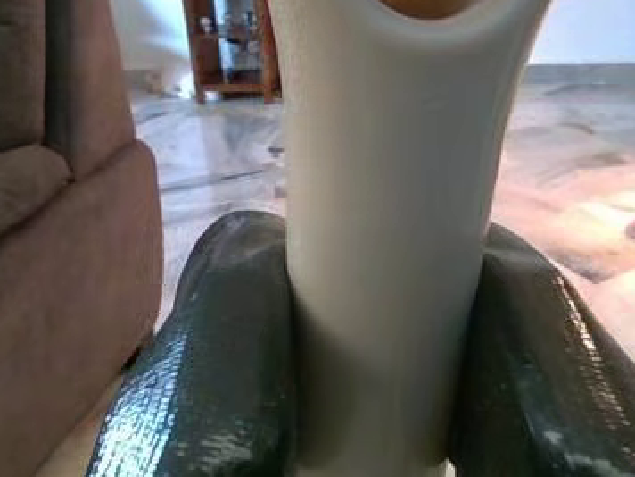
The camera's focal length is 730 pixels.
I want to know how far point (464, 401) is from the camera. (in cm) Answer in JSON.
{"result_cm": 8.1}
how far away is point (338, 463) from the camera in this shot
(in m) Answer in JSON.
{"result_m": 0.085}
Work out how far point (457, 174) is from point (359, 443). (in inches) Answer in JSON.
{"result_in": 1.3}
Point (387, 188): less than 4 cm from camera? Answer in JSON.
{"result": false}
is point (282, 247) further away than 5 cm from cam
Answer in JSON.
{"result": true}
